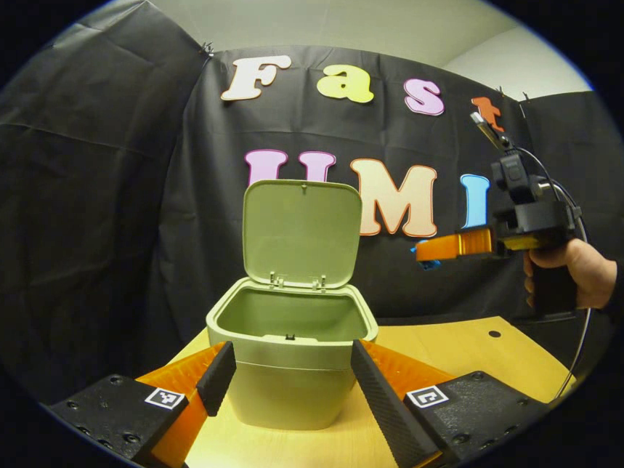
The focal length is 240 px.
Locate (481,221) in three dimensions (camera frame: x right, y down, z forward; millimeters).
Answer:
(659, -55, 710)

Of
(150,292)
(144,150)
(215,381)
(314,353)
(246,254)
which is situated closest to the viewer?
(215,381)

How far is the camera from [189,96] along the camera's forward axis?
26.92 inches

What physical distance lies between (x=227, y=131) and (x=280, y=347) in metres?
0.805

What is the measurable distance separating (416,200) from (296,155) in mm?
449

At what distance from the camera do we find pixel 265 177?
734 millimetres

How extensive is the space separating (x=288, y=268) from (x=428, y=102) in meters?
0.917

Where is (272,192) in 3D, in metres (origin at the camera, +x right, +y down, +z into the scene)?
(-0.059, -0.071, 0.334)

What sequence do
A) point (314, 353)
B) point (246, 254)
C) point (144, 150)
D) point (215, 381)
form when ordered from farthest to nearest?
point (144, 150)
point (246, 254)
point (314, 353)
point (215, 381)

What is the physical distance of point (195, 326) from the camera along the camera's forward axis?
2.603ft

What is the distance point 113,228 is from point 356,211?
635 mm

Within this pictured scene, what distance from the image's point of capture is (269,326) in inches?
15.36

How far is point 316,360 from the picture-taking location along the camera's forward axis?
203mm

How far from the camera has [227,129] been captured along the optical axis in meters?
0.718

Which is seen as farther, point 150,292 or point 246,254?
point 150,292

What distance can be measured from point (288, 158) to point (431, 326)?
0.811 m

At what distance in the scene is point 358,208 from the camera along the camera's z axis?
345 millimetres

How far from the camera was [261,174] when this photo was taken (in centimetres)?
73.3

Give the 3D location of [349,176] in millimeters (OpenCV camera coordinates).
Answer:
(127, -213, 732)

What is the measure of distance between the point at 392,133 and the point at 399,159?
0.118m

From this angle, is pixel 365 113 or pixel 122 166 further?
pixel 365 113

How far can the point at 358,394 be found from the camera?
1.207ft

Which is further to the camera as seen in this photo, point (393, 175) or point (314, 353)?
point (393, 175)
